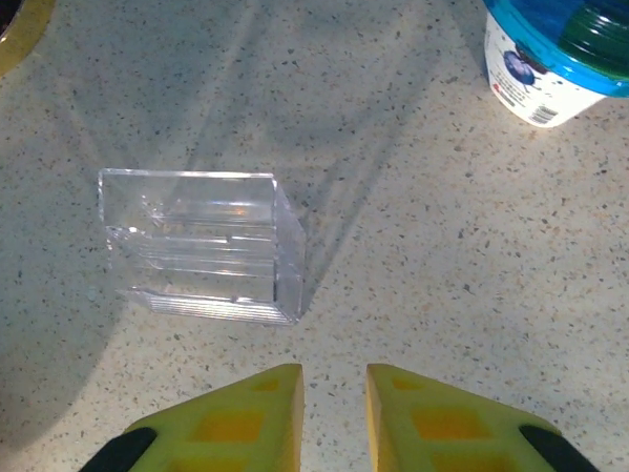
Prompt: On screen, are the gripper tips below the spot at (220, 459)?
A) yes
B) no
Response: B)

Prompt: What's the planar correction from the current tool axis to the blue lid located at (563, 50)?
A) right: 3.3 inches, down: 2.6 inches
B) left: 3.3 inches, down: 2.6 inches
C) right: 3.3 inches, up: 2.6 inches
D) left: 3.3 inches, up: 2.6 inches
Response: C)

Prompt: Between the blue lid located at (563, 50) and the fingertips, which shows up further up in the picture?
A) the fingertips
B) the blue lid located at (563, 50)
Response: B)

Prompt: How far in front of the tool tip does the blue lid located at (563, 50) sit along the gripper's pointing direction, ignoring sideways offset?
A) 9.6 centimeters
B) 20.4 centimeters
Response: A)

